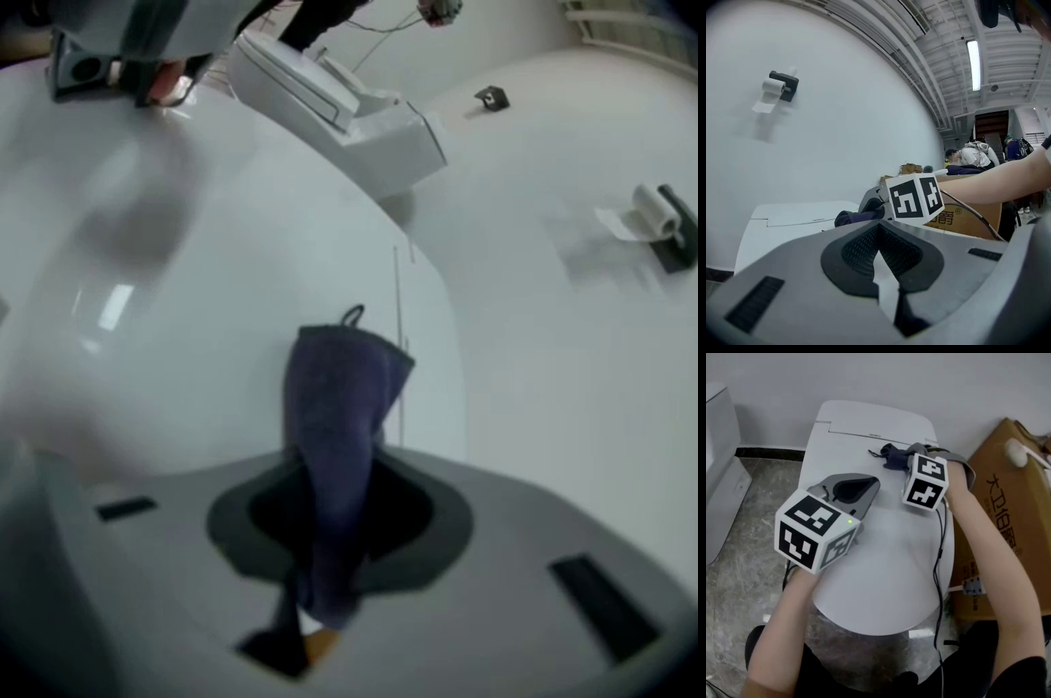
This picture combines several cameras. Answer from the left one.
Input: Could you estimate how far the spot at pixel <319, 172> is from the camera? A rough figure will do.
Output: Looks like 15 centimetres.
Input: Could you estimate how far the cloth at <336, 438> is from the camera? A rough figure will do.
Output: Looks like 8 centimetres.
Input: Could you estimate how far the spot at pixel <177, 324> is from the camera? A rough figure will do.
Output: Looks like 7 centimetres.
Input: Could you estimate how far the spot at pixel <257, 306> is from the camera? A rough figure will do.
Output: Looks like 10 centimetres.
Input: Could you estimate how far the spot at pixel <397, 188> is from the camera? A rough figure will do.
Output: Looks like 54 centimetres.
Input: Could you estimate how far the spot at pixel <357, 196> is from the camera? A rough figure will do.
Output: Looks like 20 centimetres.
